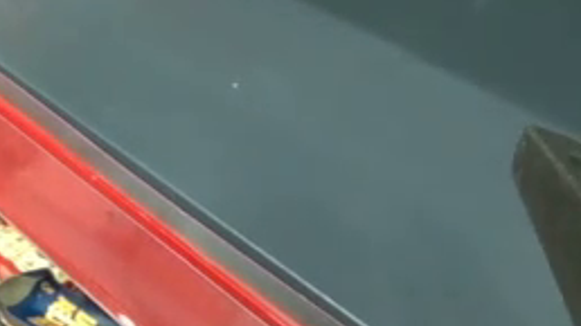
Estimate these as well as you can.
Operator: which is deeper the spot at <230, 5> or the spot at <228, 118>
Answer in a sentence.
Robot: The spot at <230, 5>, it's more distant.
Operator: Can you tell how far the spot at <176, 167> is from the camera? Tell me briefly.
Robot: Somewhere near 263 millimetres.
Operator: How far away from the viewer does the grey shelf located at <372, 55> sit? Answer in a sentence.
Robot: It's 318 millimetres away.
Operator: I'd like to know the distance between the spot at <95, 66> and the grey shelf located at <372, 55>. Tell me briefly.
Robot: Around 115 millimetres, point to point.
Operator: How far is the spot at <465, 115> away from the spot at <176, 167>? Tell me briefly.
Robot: Just about 113 millimetres.
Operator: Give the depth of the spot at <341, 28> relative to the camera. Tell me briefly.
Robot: 332 millimetres or so.
